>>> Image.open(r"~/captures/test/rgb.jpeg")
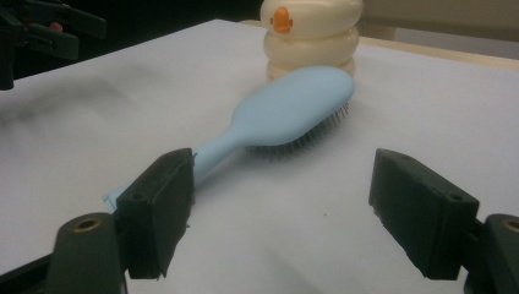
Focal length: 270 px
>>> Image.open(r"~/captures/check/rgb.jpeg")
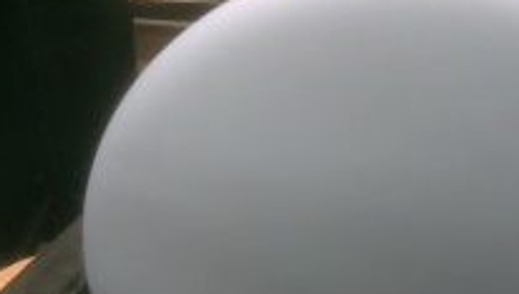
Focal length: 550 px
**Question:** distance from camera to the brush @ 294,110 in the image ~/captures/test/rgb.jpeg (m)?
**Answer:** 0.211

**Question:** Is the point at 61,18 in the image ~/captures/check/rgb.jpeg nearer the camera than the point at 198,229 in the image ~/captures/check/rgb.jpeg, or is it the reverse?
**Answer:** point at 198,229 in the image ~/captures/check/rgb.jpeg

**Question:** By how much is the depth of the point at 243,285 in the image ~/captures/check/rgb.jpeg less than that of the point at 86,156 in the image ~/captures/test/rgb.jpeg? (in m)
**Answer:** 0.186

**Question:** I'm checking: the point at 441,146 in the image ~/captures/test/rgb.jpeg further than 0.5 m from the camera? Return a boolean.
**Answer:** false

